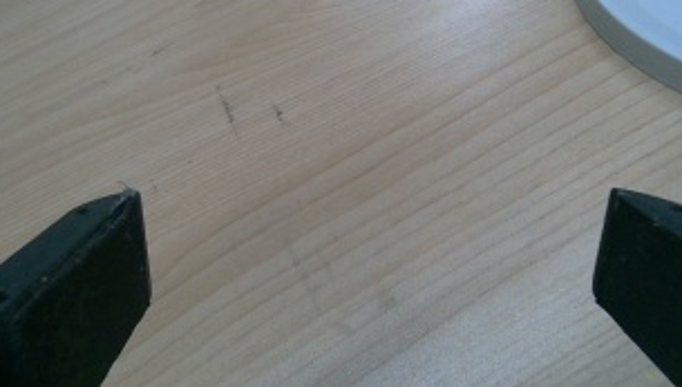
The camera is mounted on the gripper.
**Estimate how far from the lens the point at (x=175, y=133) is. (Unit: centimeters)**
Roughly 23.0 centimeters.

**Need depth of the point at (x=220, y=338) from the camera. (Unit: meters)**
Roughly 0.167 meters.

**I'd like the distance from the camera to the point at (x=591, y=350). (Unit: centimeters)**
Roughly 14.1 centimeters.

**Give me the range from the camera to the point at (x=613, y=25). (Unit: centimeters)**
Roughly 19.7 centimeters.

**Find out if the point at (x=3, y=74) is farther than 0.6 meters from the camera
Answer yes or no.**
No.

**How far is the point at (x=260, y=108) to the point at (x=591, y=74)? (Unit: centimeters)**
Roughly 14.1 centimeters.

